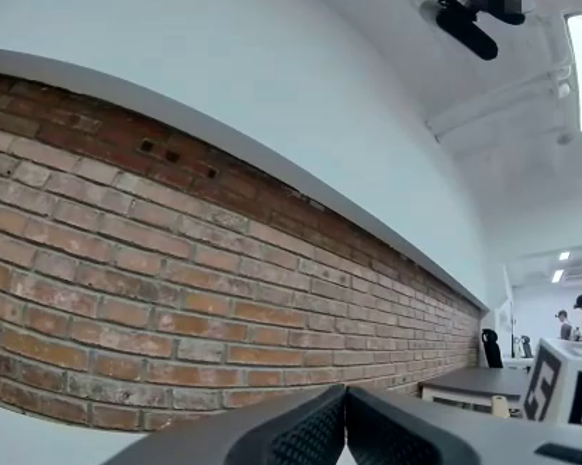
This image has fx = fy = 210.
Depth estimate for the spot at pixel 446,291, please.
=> It's 53.1 inches away.
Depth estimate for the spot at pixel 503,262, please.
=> It's 75.4 inches away.
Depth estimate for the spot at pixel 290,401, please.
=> It's 3.0 inches away.
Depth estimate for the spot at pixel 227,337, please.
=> It's 20.1 inches away.
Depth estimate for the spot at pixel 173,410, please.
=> It's 14.9 inches away.
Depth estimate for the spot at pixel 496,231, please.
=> It's 84.2 inches away.
